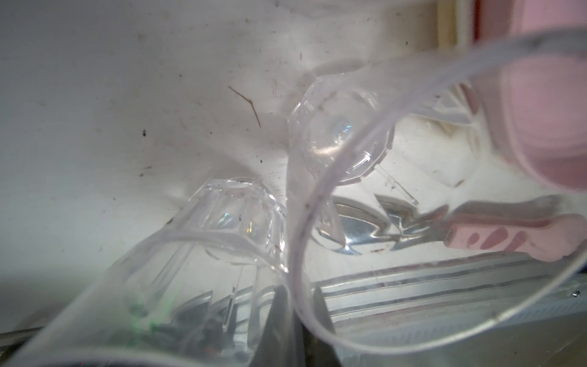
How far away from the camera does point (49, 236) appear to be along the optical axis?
0.131 metres

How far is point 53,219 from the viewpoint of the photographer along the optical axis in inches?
4.98

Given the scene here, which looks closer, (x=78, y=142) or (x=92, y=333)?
(x=78, y=142)

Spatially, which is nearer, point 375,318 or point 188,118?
point 188,118

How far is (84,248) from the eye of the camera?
0.139m

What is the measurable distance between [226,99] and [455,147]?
148 millimetres

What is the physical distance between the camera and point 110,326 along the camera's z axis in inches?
6.74

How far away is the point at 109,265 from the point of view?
0.148 meters

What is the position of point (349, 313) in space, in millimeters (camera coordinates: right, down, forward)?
(60, 132, 217)

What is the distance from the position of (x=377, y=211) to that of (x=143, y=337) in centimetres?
21.4

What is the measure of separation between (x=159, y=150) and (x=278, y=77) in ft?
0.249

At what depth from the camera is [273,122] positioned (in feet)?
0.383

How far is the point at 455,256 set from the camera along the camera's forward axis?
19.5 cm

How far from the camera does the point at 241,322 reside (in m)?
0.183

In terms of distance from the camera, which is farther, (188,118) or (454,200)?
(454,200)

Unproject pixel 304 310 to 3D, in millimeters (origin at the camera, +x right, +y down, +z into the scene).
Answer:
(5, 47, 79)

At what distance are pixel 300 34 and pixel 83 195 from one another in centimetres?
14.9
